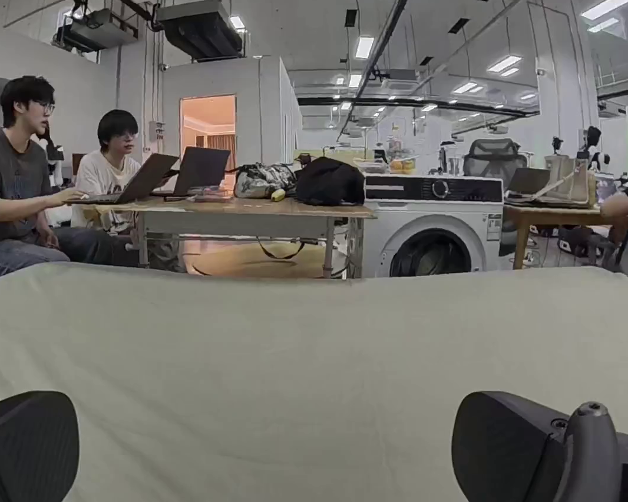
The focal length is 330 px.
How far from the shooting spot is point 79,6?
10.855ft

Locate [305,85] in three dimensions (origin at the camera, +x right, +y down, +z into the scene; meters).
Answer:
(-0.112, -4.047, 7.554)

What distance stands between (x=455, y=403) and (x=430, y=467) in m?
0.120

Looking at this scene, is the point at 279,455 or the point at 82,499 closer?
the point at 82,499

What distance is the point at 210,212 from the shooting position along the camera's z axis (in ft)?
3.257

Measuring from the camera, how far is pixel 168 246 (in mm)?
1462

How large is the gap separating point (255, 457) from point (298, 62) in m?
8.488

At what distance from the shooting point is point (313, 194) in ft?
3.828

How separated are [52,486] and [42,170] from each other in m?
1.614

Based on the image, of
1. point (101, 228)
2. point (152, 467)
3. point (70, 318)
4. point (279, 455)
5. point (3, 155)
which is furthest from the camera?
point (101, 228)

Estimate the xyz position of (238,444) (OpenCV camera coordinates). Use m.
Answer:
(-0.071, 0.201, 0.306)

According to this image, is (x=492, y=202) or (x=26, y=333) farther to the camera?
(x=492, y=202)

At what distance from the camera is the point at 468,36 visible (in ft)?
22.548

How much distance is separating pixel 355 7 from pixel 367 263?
747.0 centimetres

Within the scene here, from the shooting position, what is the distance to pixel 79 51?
427.5cm

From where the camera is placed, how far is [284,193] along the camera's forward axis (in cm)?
128.4

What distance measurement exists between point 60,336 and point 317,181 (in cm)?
93.5

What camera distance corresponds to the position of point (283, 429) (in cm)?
33.4

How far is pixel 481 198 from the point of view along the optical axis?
122.4cm

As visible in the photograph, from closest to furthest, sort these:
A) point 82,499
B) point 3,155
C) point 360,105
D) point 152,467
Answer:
1. point 82,499
2. point 152,467
3. point 3,155
4. point 360,105

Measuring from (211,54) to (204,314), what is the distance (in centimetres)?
612.6

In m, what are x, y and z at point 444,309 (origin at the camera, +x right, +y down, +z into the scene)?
(0.284, 0.128, 0.694)

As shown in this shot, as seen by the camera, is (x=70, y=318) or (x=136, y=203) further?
(x=136, y=203)
